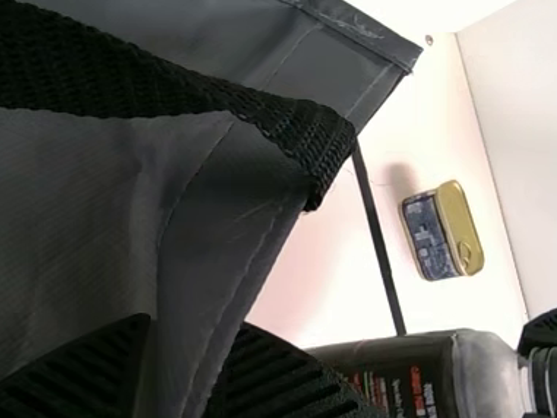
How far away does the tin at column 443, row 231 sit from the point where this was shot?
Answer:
0.550 m
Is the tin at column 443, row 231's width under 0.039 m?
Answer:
No
